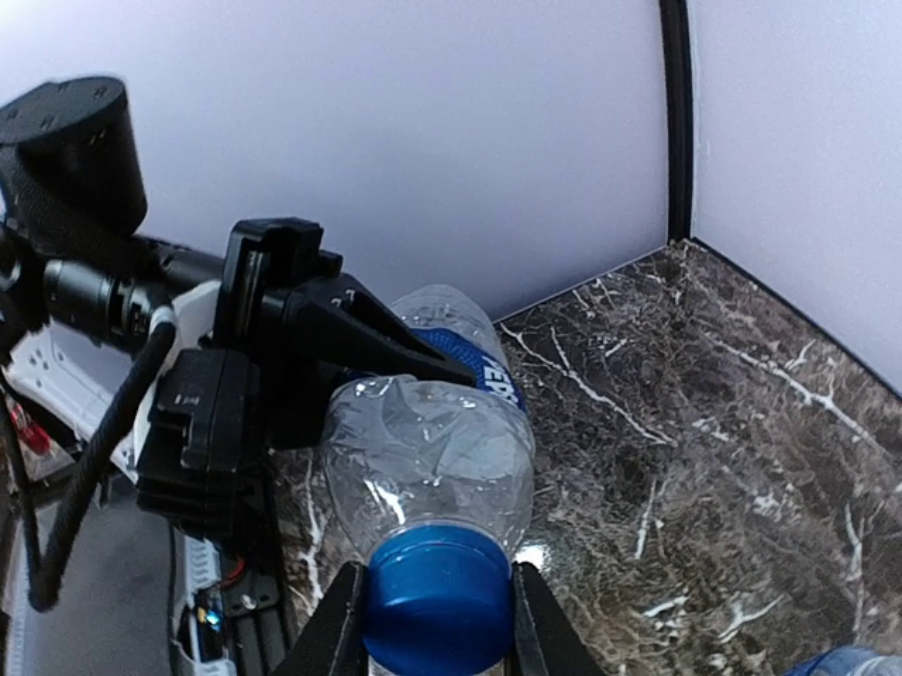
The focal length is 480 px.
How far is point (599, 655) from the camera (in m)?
0.325
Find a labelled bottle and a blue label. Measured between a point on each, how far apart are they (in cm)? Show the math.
Labelled bottle: at (427, 458), depth ~ 12.3 cm
Blue label: at (493, 379), depth ~ 16.9 cm
Gap in the image plane ~ 2.8 cm
Depth gap = 16.9 - 12.3 = 4.6 cm
Straight-line distance = sqrt(gap in the image plane**2 + depth gap**2) = sqrt(2.8**2 + 4.6**2) = 5.4 cm
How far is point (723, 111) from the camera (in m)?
0.539
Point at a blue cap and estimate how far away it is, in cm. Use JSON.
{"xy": [440, 599], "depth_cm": 7.9}
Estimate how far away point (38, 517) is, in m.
0.577
